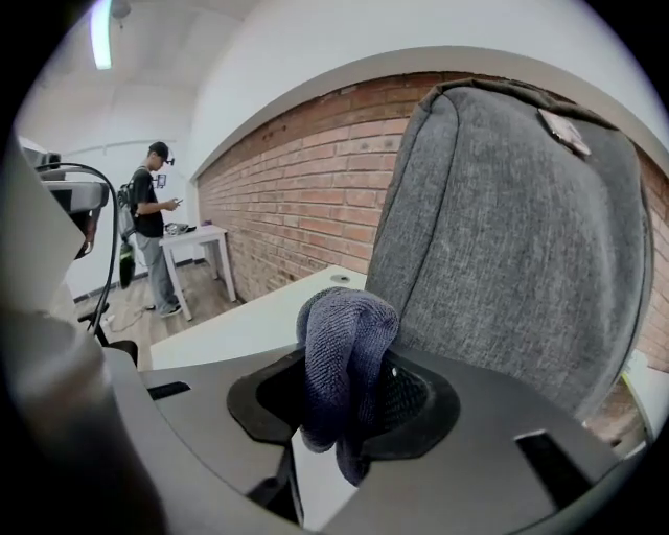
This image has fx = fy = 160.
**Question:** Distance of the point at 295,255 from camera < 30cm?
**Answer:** no

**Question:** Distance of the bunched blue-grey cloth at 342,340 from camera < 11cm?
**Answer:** yes

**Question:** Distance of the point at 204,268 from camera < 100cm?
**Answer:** no

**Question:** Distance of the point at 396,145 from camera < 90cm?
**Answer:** yes

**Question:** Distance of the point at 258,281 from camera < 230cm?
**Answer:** yes

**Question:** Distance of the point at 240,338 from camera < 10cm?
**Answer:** no

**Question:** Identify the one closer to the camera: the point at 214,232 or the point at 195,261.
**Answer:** the point at 214,232

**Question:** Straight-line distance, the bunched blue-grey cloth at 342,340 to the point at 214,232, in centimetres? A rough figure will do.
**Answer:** 167cm

